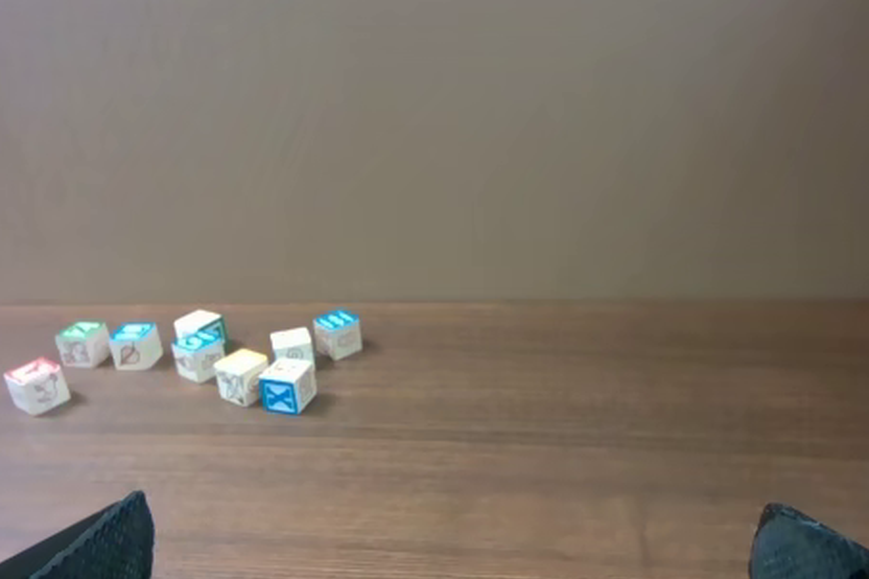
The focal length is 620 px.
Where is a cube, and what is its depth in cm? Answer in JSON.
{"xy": [39, 390], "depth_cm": 47.3}
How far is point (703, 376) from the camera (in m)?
0.496
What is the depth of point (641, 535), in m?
0.344
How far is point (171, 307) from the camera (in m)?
0.656
